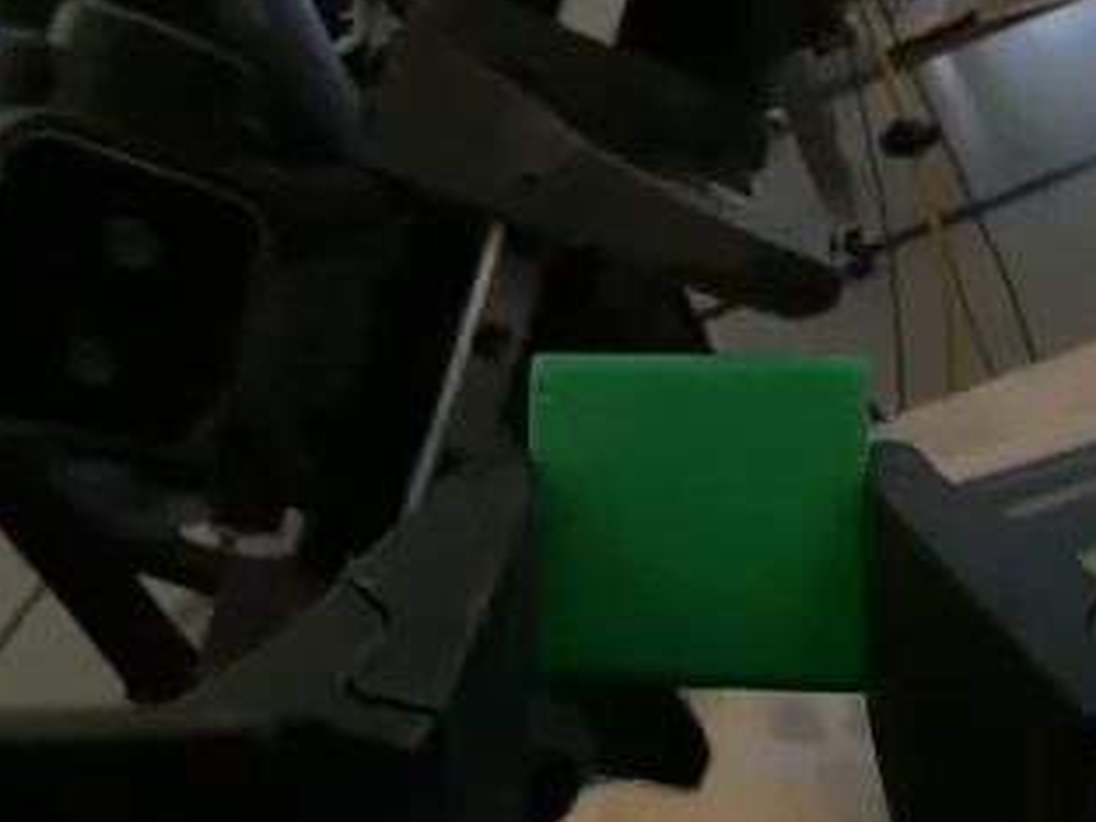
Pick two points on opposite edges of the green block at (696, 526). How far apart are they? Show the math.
Real size: about 2.7 cm
Opposite edges: (694, 683), (699, 357)
Size in pixels = sqrt((699 - 694)^2 + (683 - 357)^2) = 326 px
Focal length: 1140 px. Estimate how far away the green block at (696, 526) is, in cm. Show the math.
Depth = focal length * real size / size in pixels = 1140 * 2.7 / 326 = 9.4 cm
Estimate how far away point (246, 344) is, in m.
0.175
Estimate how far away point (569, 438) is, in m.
0.098
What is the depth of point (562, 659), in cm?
9.5
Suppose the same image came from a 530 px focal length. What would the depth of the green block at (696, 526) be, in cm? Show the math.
Depth = focal length * real size / size in pixels = 530 * 2.7 / 326 = 4.4 cm
